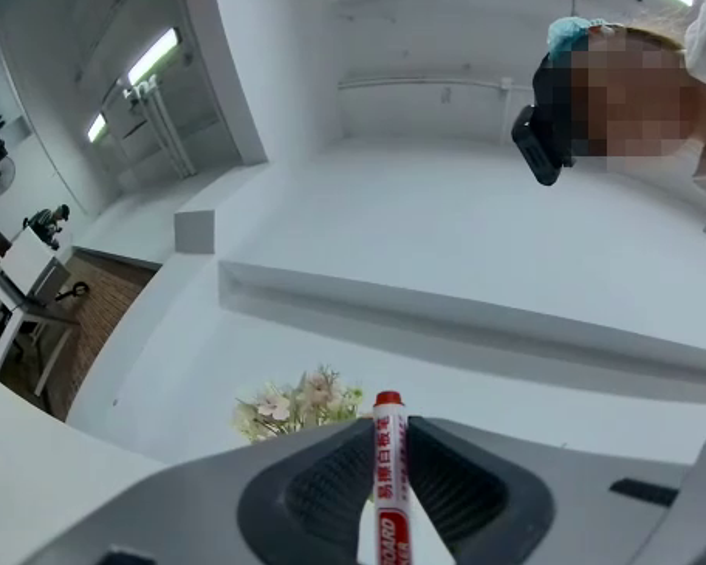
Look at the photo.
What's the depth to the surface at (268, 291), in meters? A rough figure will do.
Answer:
1.06
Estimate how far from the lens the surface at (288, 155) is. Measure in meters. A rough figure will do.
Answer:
1.48
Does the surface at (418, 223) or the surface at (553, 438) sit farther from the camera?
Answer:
surface at (418, 223)
